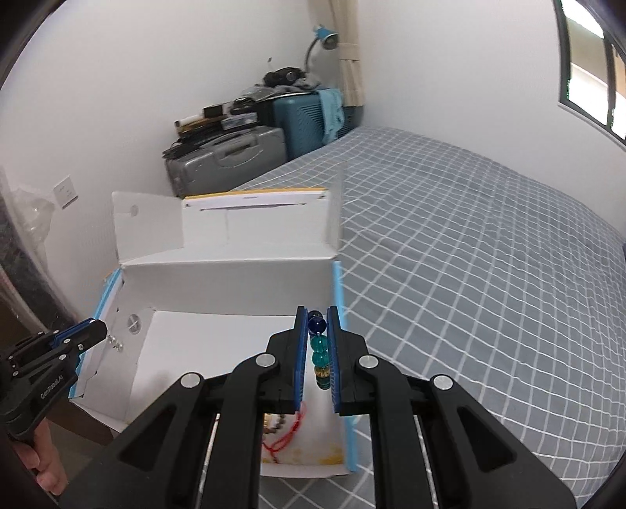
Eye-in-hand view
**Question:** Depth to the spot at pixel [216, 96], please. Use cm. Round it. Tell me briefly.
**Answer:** 81 cm from the camera.

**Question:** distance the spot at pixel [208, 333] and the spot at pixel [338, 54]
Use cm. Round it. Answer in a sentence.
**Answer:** They're about 128 cm apart.

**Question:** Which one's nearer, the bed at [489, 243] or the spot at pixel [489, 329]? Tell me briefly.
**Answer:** the spot at pixel [489, 329]

